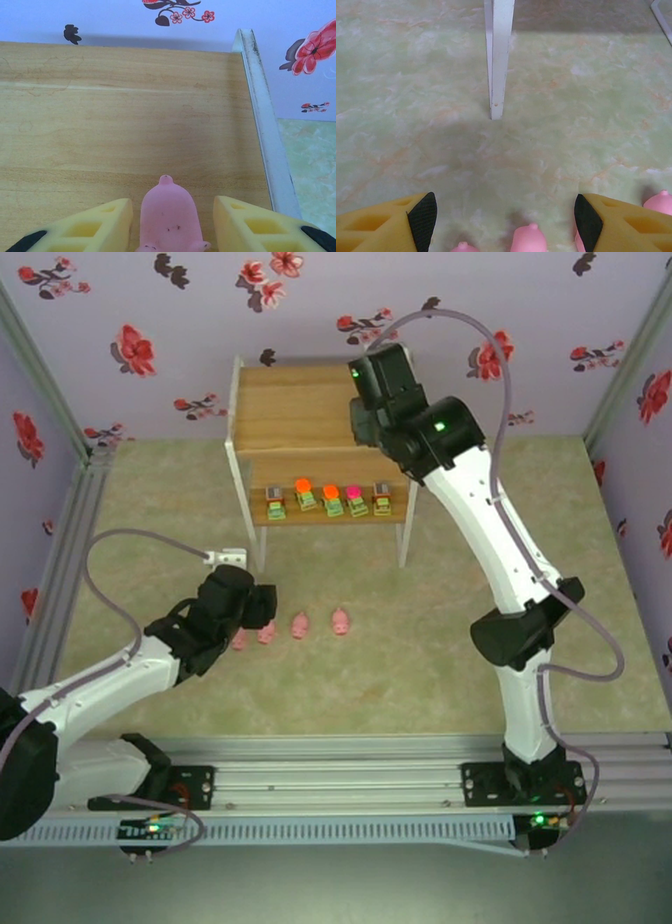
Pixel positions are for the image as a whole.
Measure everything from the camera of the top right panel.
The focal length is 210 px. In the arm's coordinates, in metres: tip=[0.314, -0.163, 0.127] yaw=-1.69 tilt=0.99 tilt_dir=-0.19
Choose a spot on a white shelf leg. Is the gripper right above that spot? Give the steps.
White shelf leg: pixel (497, 57)
Going straight down, the gripper lands at: (493, 212)
Offset right in the picture ~ -0.006 m
Offset up in the picture ~ 0.094 m
Picture right, in the arm's axes = (cos(yaw), sin(yaw)) = (cos(-1.69), sin(-1.69)) = (-0.119, -0.993)
Picture up, in the arm's axes = (-sin(yaw), cos(yaw)) = (0.993, -0.119)
Move = offset right * picture right + offset up * picture up = -0.006 * (-0.119, -0.993) + 0.094 * (0.993, -0.119) = (0.094, -0.005) m
Target = tip + move = (0.314, -0.163) + (0.094, -0.005) = (0.408, -0.168) m
Distance to move = sqrt(0.094**2 + (-0.005)**2) = 0.094 m
Lined up (within 0.02 m)? 0.094 >= 0.02, so no
